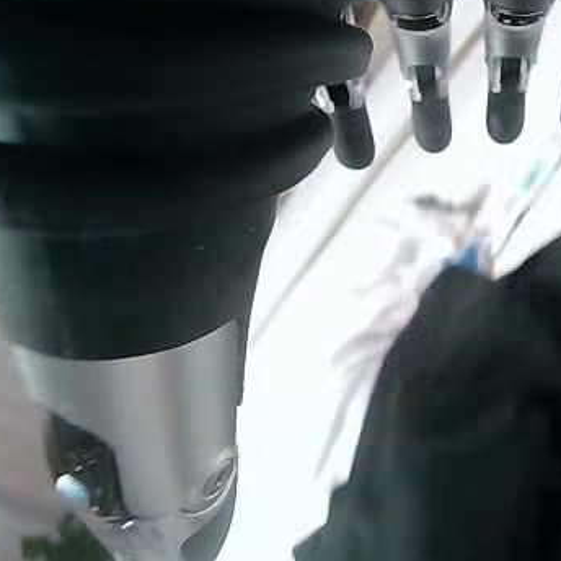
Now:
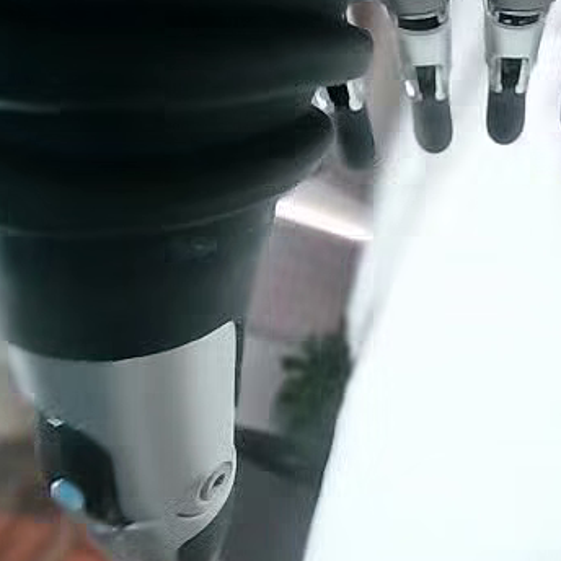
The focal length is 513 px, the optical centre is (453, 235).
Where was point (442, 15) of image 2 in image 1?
on the gripper
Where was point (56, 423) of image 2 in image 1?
on the gripper
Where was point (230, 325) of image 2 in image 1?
on the gripper
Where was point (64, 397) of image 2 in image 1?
on the gripper
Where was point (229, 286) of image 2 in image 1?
on the gripper
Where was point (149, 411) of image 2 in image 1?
on the gripper
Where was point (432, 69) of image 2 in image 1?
on the gripper
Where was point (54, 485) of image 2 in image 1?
on the gripper
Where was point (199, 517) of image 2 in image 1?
on the gripper
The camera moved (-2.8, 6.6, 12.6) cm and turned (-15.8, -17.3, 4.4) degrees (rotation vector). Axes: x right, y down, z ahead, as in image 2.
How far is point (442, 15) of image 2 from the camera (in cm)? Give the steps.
Match in image 1: it moves with the camera, so can't triangulate
Depth by eye ≈ 14.0 cm
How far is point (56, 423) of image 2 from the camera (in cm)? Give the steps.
Match in image 1: it moves with the camera, so can't triangulate
Depth by eye ≈ 6.7 cm
